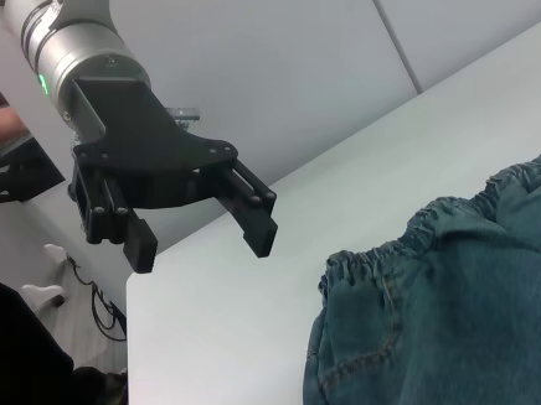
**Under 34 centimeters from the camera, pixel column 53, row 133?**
no

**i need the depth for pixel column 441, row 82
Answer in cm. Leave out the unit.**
86.7

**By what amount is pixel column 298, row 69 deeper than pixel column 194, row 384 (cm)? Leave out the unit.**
24.8

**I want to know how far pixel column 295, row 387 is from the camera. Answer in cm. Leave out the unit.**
50.2

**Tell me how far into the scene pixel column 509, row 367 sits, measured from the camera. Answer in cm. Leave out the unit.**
40.2

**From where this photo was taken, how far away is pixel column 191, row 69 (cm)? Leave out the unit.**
80.1

